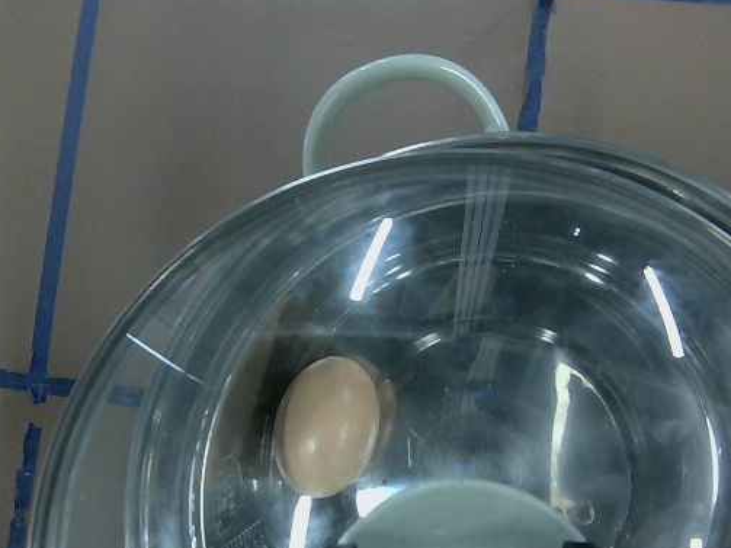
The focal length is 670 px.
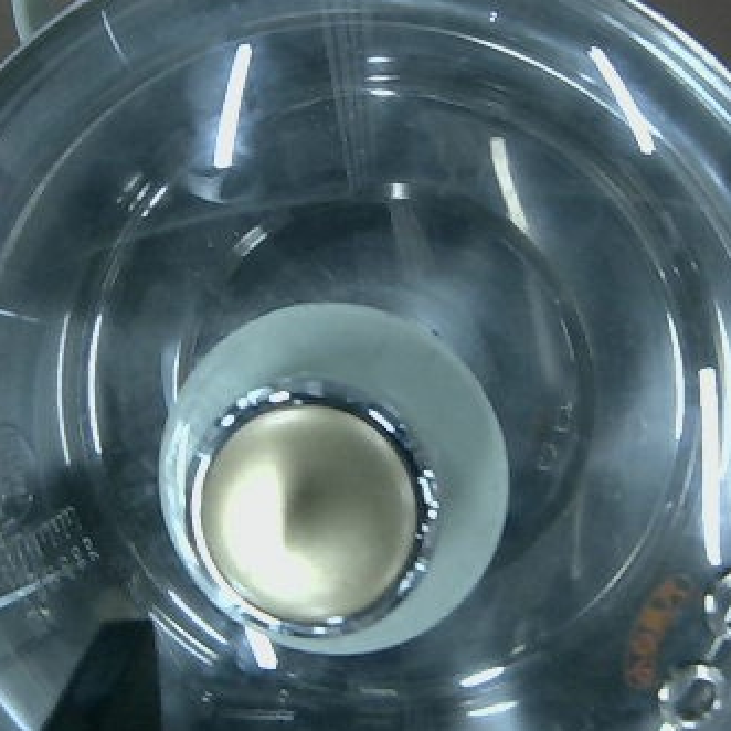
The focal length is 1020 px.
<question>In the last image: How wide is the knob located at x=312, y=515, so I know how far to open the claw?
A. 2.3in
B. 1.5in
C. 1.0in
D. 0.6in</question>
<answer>B.</answer>
